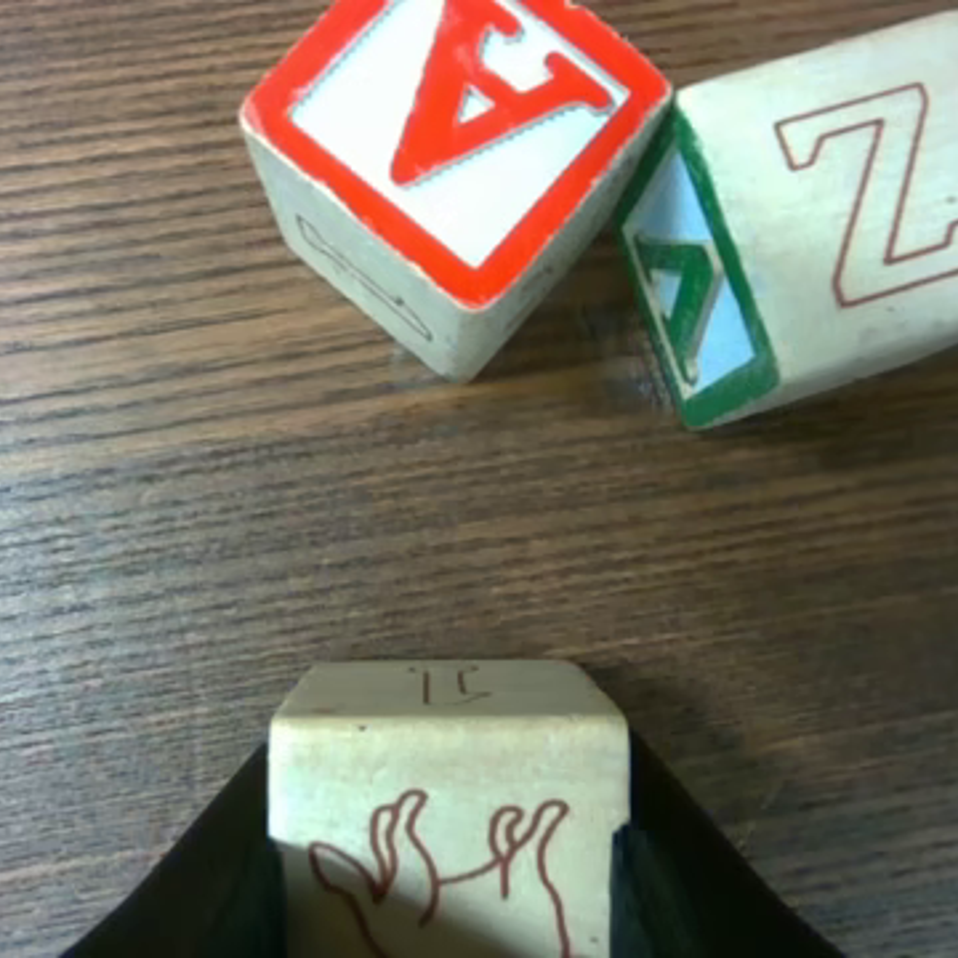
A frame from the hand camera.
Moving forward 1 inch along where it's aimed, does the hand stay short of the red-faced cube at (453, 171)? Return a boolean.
False
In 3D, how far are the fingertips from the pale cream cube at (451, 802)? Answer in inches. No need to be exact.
1
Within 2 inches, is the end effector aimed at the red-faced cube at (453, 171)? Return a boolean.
False
